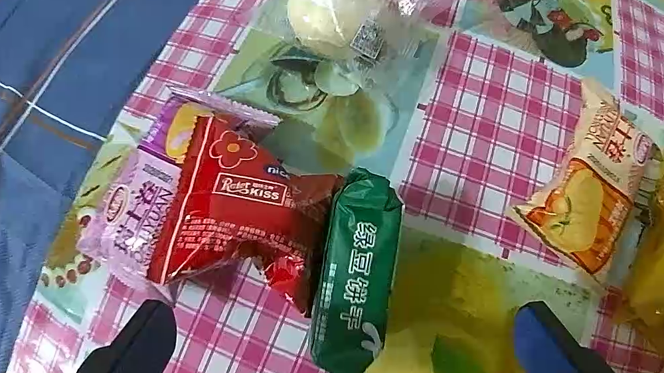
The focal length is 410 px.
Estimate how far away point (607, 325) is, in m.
0.174
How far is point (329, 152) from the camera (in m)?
0.209
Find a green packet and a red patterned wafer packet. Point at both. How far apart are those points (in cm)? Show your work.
Green packet: at (349, 314), depth ≈ 14.0 cm
Red patterned wafer packet: at (238, 204), depth ≈ 15.0 cm
Difference in the image plane ≈ 5.7 cm
Depth difference = 15.0 - 14.0 = 1.0 cm
Distance = √(difference in the image plane² + depth difference²) = √(5.7² + 1.0²) = 5.8 cm
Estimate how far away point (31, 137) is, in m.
0.216
